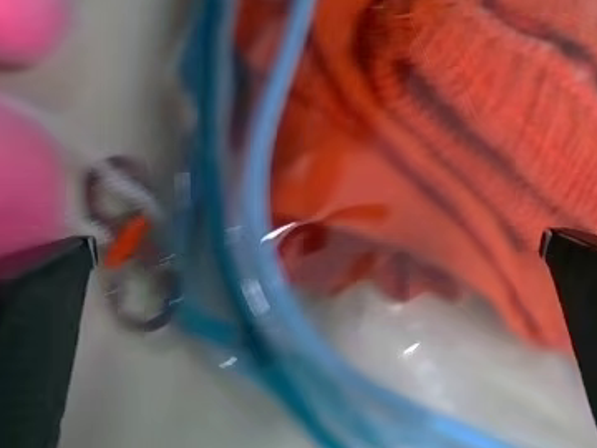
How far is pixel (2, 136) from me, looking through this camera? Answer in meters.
It's roughly 0.092 meters from the lens.
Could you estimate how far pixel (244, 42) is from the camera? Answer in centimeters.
Close to 12.3 centimeters.
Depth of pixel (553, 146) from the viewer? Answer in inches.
Around 5.4 inches.
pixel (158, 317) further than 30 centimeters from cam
no
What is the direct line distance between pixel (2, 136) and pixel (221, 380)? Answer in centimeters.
7.7 centimeters
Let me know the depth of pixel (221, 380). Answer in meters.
Around 0.147 meters.
